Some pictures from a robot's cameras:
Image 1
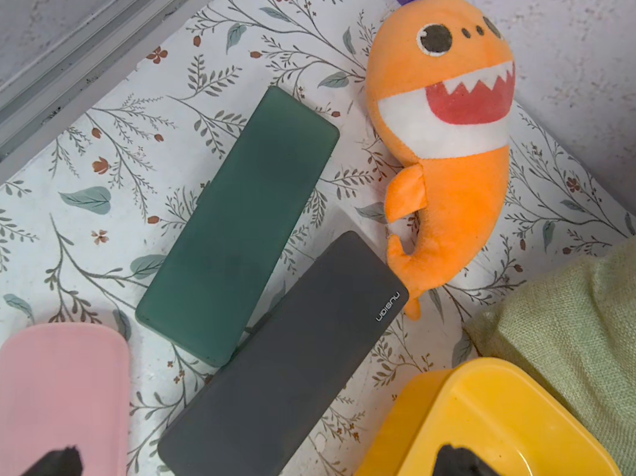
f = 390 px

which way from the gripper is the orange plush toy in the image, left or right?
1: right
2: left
1: right
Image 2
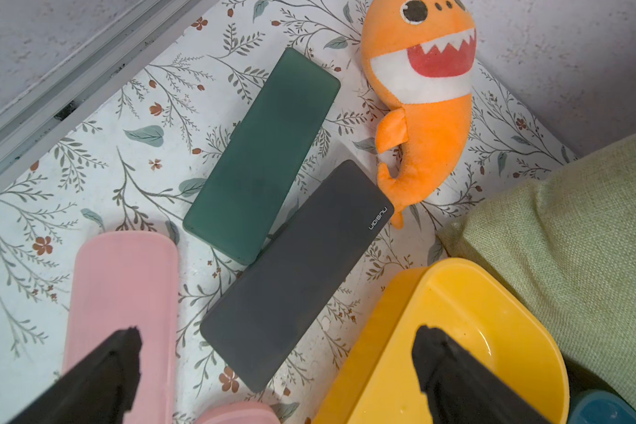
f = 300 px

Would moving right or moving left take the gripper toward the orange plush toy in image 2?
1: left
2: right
2: right
